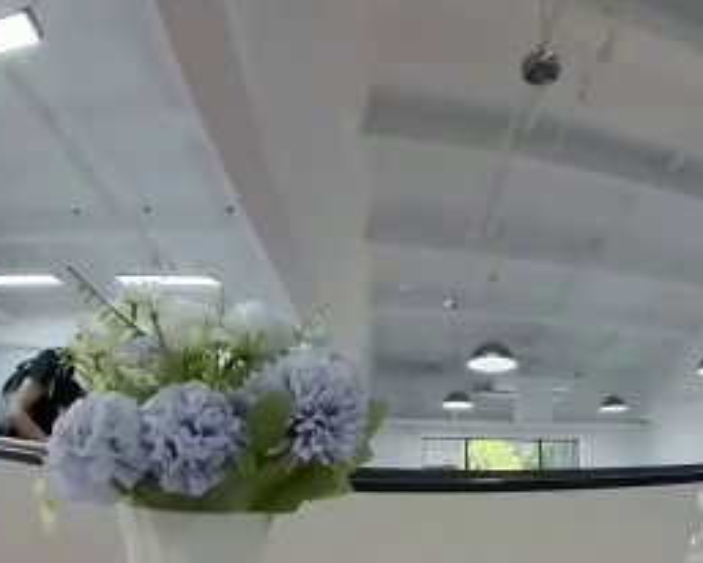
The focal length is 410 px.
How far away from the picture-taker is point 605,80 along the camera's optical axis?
2.46m

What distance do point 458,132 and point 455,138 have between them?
5.8 centimetres

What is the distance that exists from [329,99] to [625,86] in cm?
197.7

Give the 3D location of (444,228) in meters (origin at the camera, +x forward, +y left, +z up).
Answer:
(4.163, -0.898, 0.552)

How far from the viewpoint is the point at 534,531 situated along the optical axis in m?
0.42

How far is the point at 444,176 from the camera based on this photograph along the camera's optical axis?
360.9 centimetres

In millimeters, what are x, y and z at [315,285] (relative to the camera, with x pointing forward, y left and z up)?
(2891, 234, -26)

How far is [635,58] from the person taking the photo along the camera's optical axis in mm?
2210

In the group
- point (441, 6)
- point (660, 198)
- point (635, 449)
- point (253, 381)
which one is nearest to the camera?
point (253, 381)

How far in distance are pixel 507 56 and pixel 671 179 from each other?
1.85 meters

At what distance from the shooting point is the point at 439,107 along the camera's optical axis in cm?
311.7

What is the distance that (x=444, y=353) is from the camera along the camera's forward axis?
5.93 m

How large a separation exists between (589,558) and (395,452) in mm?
5732

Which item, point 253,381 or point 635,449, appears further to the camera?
point 635,449

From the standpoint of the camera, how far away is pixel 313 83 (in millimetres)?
2108

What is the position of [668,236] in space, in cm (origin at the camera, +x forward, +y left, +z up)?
(346.6, -317.0, 62.9)

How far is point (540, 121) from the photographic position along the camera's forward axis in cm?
296.1

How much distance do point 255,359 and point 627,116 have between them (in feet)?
11.30

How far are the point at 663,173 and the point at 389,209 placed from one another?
2547mm

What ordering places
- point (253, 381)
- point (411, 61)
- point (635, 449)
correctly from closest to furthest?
point (253, 381) → point (411, 61) → point (635, 449)

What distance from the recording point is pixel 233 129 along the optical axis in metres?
1.61

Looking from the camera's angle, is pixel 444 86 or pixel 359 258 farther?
pixel 359 258

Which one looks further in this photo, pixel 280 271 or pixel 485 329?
pixel 485 329
